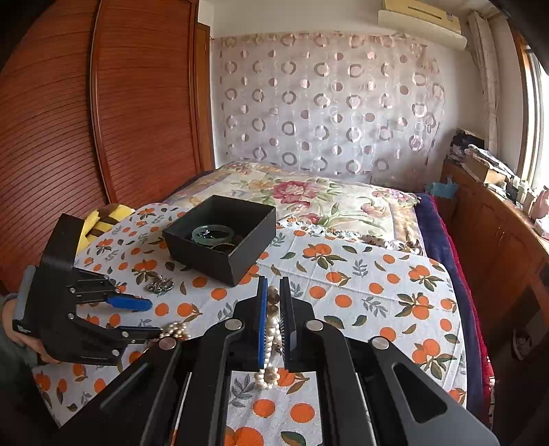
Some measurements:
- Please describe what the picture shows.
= The picture shows a room in which a black gripper extends over a surface covered with a fruit-patterned cloth holding an open black box and several small items, with a second black device held by a hand at the left, a floral-covered bed behind, and wooden furniture on both sides.
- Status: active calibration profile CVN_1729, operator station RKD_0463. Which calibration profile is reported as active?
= The active calibration profile is CVN_1729.
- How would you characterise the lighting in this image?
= The room is brightly lit, with light coming through the patterned curtain and from the window at the right.
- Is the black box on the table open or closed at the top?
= The black box is open at the top.
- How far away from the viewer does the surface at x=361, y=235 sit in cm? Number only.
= 81.3
